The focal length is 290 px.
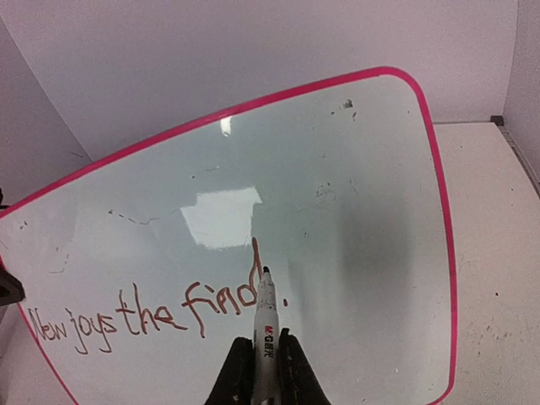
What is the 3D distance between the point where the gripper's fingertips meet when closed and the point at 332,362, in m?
0.141

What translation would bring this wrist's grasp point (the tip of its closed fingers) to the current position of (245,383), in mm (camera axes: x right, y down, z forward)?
(-7, -4, -27)

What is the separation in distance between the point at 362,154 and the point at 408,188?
0.039 metres

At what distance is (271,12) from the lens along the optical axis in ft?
1.460

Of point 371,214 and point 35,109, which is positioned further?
point 35,109

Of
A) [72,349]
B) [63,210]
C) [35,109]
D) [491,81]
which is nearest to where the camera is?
[63,210]

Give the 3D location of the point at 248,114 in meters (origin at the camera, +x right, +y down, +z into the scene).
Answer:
(-0.010, -0.058, 0.182)

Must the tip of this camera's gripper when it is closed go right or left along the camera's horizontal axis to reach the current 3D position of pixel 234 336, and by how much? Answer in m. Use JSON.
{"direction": "left", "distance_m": 0.025}

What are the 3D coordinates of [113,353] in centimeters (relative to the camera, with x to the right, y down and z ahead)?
(-14.3, 14.1, 22.5)

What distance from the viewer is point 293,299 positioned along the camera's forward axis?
0.198 meters

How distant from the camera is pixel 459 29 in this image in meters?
0.378

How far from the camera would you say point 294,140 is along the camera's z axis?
0.181 m

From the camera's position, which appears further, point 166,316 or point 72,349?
point 72,349

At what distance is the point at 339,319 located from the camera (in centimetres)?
19.7

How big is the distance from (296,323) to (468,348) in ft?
0.758

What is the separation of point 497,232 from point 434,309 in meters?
0.256

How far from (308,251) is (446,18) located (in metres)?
0.499

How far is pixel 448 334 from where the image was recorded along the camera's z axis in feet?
0.614

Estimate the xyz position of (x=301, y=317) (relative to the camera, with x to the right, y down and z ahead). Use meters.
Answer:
(0.027, 0.082, 0.199)

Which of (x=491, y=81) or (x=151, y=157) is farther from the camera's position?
(x=491, y=81)

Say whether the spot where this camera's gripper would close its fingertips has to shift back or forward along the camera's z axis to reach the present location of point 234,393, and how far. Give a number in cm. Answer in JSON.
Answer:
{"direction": "back", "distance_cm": 3.3}

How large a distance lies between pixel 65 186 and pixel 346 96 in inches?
9.20

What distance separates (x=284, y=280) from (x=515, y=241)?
1.193 feet

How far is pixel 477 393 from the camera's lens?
0.212 meters

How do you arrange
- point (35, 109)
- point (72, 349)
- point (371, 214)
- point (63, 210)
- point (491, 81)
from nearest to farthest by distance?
point (371, 214)
point (63, 210)
point (72, 349)
point (491, 81)
point (35, 109)

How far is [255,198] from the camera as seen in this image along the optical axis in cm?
18.9

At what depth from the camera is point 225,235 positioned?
0.641 feet
